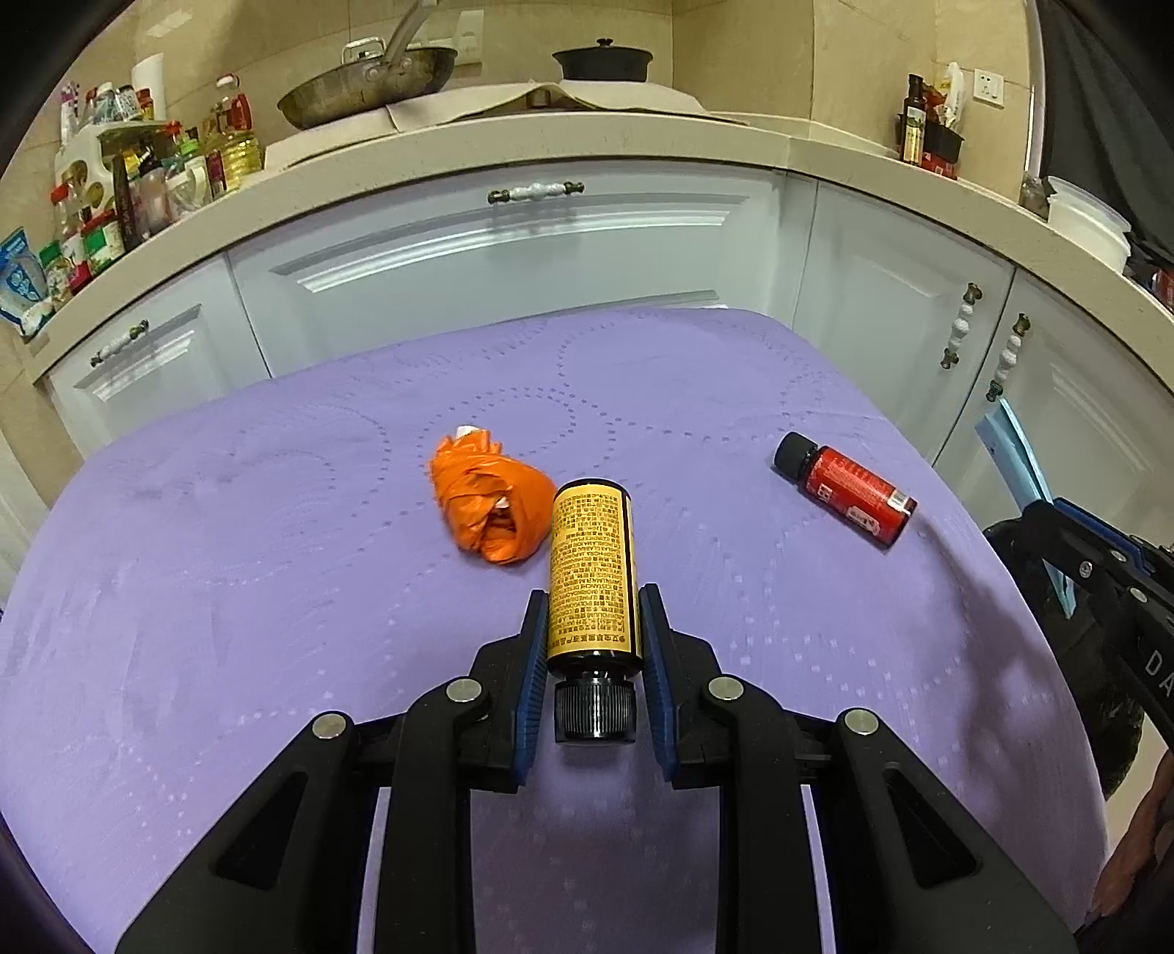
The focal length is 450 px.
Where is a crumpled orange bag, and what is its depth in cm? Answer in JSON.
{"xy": [490, 501], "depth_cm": 15.8}
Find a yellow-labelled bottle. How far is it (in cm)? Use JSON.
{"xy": [591, 571], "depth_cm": 11.0}
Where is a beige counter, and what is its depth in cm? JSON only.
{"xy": [514, 147], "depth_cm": 40.2}
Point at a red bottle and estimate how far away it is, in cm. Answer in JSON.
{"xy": [852, 486], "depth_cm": 17.4}
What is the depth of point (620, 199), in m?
0.51
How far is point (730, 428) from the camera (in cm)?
23.2
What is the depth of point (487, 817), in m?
0.11
